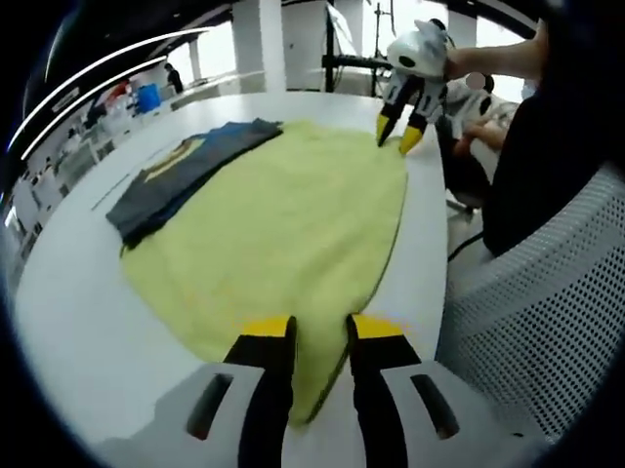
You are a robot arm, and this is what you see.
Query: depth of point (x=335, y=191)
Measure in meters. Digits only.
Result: 0.206
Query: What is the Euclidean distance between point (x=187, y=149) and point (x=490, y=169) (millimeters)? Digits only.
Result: 1073
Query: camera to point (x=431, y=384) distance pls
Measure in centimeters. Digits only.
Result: 4.7
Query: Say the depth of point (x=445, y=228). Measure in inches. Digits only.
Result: 6.8
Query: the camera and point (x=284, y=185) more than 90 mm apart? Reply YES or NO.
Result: YES.
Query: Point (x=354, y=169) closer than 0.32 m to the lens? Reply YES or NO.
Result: YES.
